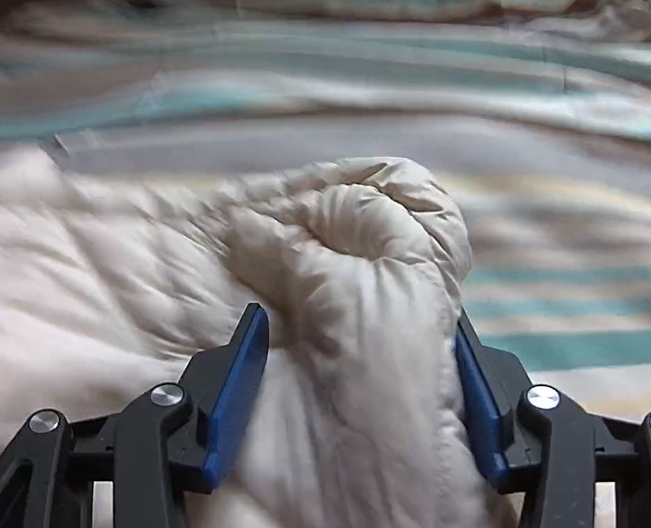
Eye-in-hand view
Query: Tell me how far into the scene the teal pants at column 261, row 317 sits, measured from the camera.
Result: No teal pants in view
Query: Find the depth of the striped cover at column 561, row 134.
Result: ~23.6 cm
